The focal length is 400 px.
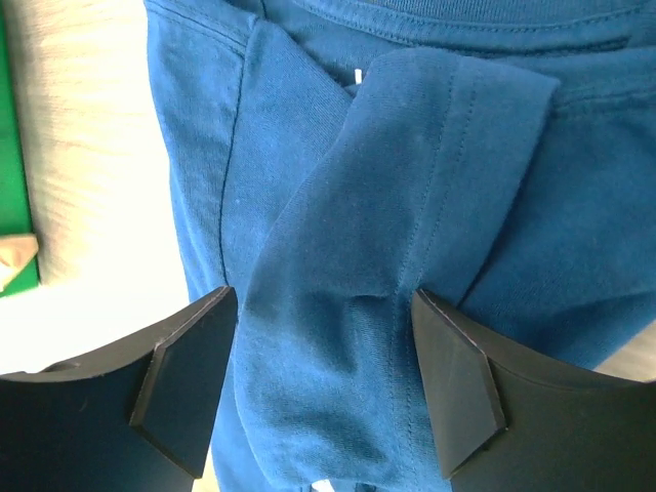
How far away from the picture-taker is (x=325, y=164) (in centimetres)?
13.7

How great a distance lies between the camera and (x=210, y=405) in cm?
11.9

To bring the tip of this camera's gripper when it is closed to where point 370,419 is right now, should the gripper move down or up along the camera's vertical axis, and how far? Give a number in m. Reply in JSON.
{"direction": "down", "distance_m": 0.047}

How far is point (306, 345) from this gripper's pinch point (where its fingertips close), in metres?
0.020

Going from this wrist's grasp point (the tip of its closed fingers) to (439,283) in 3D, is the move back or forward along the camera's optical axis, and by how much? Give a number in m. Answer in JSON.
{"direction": "back", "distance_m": 0.020}

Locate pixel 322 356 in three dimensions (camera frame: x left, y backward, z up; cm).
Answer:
(0.3, -14.9, -4.1)

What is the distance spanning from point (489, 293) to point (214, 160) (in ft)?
0.421

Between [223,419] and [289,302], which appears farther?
[223,419]

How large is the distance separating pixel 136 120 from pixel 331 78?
0.506ft

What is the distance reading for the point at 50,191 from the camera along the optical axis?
14.18 inches

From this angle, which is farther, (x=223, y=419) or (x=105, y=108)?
(x=105, y=108)

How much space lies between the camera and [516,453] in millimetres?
68

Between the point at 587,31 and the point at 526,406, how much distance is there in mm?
97

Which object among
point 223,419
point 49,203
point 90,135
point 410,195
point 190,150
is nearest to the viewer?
point 410,195

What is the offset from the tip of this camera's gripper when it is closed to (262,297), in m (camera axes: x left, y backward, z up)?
(0.023, -0.005, -0.002)

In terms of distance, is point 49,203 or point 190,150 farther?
point 49,203

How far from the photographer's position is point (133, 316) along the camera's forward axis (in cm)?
31.1

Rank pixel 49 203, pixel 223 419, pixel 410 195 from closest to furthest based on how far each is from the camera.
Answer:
pixel 410 195, pixel 223 419, pixel 49 203

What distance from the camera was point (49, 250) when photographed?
400 millimetres

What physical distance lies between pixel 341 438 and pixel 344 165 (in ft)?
0.340

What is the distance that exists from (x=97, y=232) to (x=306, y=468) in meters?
0.253

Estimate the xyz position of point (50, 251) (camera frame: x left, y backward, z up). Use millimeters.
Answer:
(280, -398, -6)

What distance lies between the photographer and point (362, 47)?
0.141 m

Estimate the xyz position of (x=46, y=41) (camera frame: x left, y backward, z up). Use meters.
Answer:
(0.210, -0.295, 0.151)

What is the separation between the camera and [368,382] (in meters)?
0.146

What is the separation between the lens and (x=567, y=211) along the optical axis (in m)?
0.110

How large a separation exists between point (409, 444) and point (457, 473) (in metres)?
0.047
